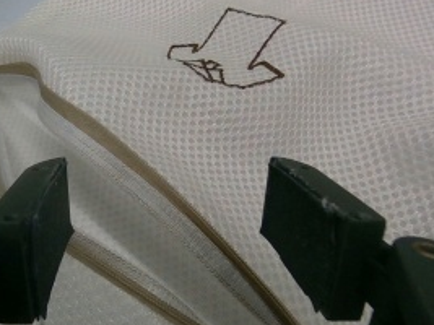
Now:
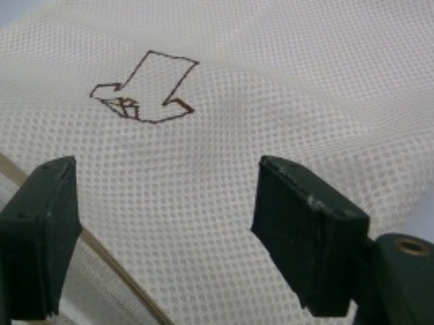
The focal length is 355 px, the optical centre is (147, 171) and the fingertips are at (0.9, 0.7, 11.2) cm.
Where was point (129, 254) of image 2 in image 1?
[225, 226]
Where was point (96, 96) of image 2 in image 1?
[175, 58]
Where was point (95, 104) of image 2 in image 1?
[178, 67]
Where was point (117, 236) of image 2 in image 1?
[211, 207]
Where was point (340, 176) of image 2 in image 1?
out of view
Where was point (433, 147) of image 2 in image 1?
out of view
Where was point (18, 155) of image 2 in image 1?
[106, 119]
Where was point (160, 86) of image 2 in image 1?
[243, 48]
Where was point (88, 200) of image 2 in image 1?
[177, 168]
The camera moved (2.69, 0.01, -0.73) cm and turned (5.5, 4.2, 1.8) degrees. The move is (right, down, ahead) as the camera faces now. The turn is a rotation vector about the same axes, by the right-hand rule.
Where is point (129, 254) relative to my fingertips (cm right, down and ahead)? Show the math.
Match in image 1: (225, 226)
Lens distortion: small
With the camera's turn undone = (225, 226) rotated by (-5.5, -4.2, -1.8) degrees = (202, 258)
Parallax in x = 202 - 129 = 73 px
Pixels from centre = 202 - 147 = 55 px
Depth = (focal length * move right - pixels from centre * move ahead) / parallax = (355 * 2.69 - 55 * (-0.73)) / 73 = (954.95 - (-40.15)) / 73 = 995.1 / 73 = 13.6 cm
Right of the camera = (x - centre x) * depth / focal length = (129 - 147) * 13.6 / 355 = -0.7 cm
Down from the camera = (y - centre y) * depth / focal length = (254 - 171) * 13.6 / 355 = 3.2 cm
From the fingertips = (right, down, depth) - fingertips = (-0.7, 3.2, 13.6) - (0.9, 0.7, 11.2) = (-1.6, 2.5, 2.4) cm
Would closing now pinch that exact spot? no
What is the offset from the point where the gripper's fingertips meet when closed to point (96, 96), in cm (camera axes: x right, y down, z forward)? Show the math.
Match in image 1: (175, 58)
Lens distortion: small
With the camera's turn undone = (175, 58) rotated by (-5.5, -4.2, -1.8) degrees = (146, 94)
Parallax in x = 146 - 96 = 50 px
Pixels from centre = 146 - 147 = -1 px
Depth = (focal length * move right - pixels from centre * move ahead) / parallax = (355 * 2.69 - (-1) * (-0.73)) / 50 = (954.95 - 0.73) / 50 = 954.22 / 50 = 19.1 cm
Right of the camera = (x - centre x) * depth / focal length = (96 - 147) * 19.1 / 355 = -2.7 cm
Down from the camera = (y - centre y) * depth / focal length = (96 - 171) * 19.1 / 355 = -4.0 cm
From the fingertips = (right, down, depth) - fingertips = (-2.7, -4.0, 19.1) - (0.9, 0.7, 11.2) = (-3.6, -4.7, 7.9) cm
Would closing now pinch that exact spot? no
